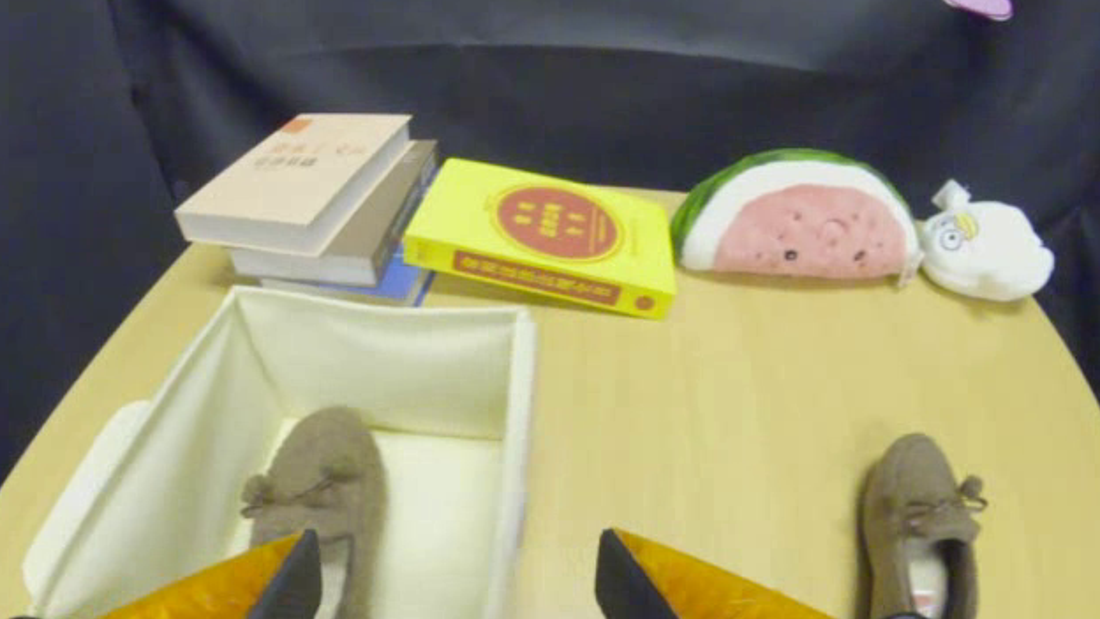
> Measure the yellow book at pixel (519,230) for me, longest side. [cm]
26.4 cm
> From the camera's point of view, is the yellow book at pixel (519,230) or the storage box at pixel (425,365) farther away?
the yellow book
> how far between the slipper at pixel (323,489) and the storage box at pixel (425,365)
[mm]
101 mm
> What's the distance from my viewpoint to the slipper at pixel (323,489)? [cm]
29.1 cm
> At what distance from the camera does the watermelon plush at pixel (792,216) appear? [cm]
52.3 cm
